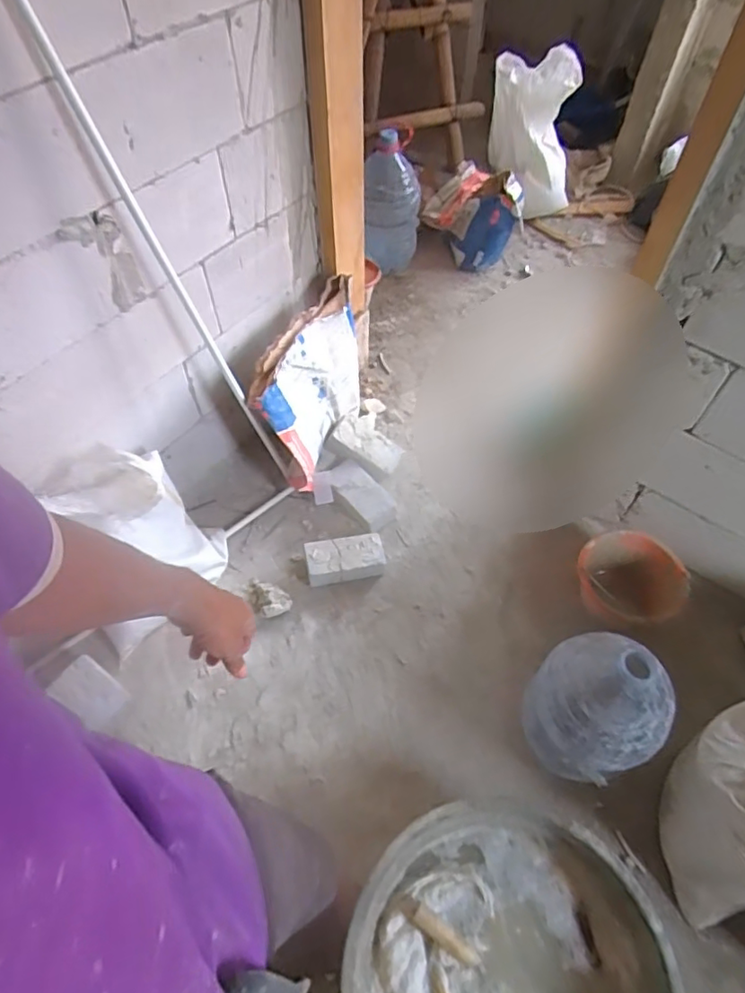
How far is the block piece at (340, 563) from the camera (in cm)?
149.0
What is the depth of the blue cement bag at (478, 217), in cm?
175.5
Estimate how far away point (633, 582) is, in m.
1.302
